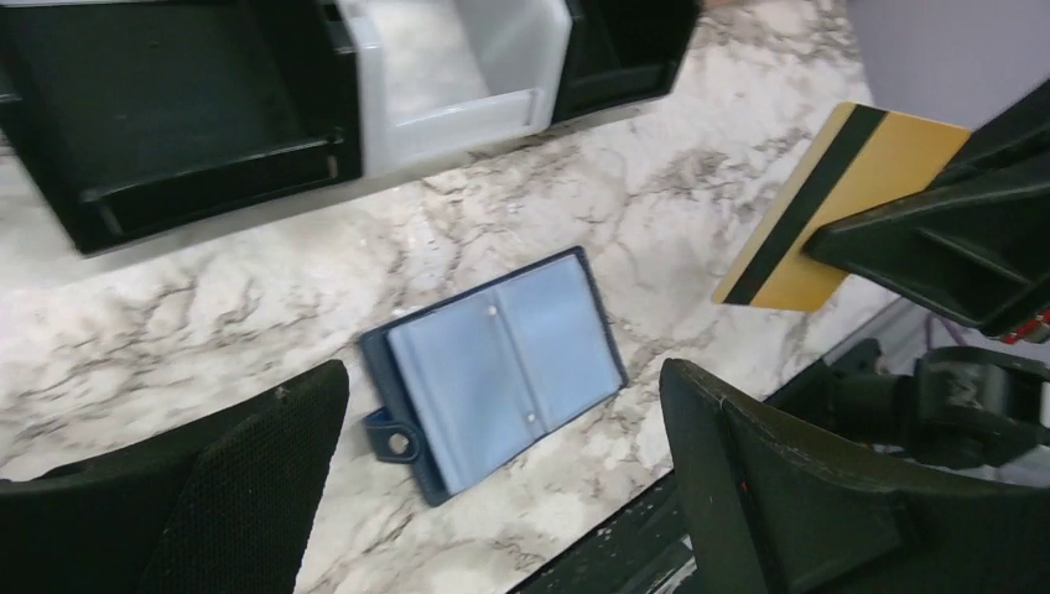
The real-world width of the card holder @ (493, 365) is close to 10.0 cm.
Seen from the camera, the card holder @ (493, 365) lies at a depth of 31.5 cm.
